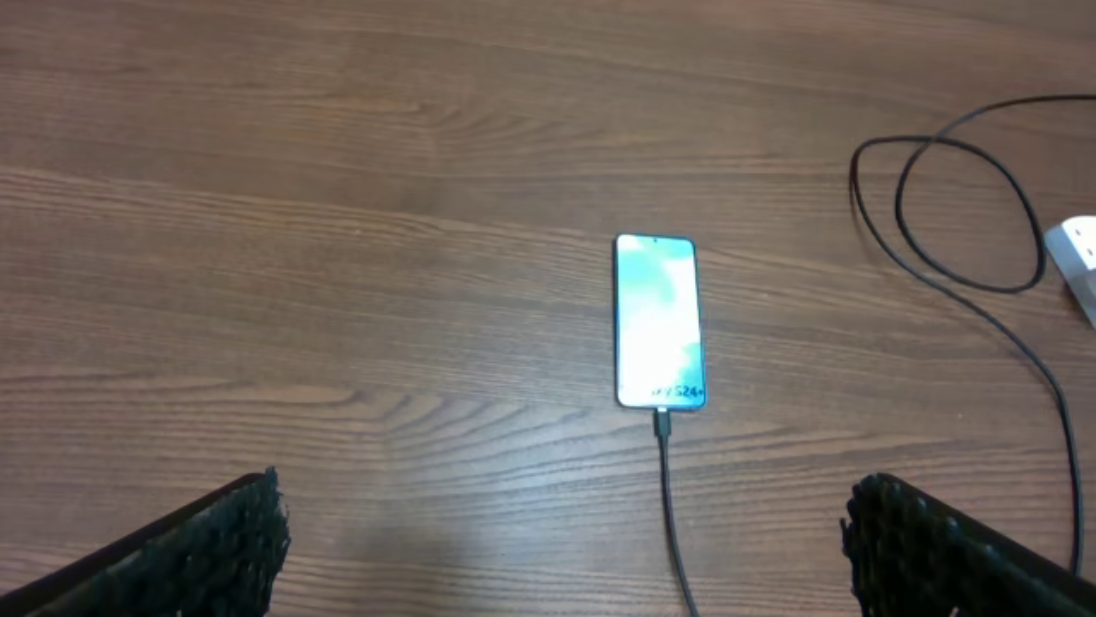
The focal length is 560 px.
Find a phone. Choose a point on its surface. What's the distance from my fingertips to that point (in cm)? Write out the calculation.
Where the fingertips would meet: at (544, 506), depth ≈ 9.5 cm
Phone: at (660, 343), depth ≈ 47.2 cm
Ahead = object depth − fingertip depth = 47.2 − 9.5 = 37.7 cm
Right of the fingertips ≈ 9.4 cm
Down from the fingertips ≈ -0.5 cm
Distance = √(ahead² + right² + down²) = √(37.7² + 9.4² + (-0.5)²) = 38.9 cm
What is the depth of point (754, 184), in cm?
55.9
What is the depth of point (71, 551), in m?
0.371
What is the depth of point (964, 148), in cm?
61.5
